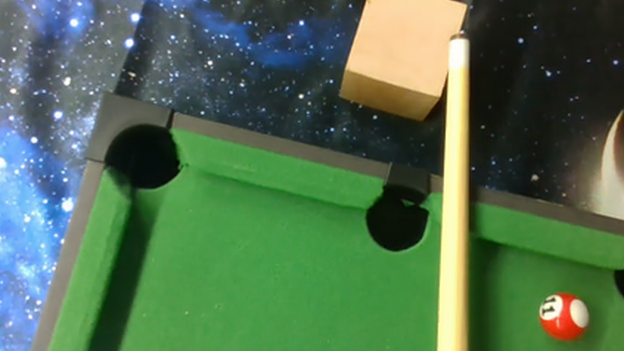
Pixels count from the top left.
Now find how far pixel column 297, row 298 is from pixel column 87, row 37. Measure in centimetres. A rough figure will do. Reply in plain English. distance from pixel column 87, row 37 to pixel column 297, row 298 is roughly 22 cm
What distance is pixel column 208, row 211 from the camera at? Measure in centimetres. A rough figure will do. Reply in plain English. The distance from the camera to pixel column 208, row 211 comes out to 37 cm.
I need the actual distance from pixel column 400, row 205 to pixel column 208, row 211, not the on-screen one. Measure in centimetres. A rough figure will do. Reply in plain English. A straight line from pixel column 400, row 205 to pixel column 208, row 211 would be 11 cm long.
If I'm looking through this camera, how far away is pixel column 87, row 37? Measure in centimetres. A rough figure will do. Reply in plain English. The scene depth at pixel column 87, row 37 is 44 cm.
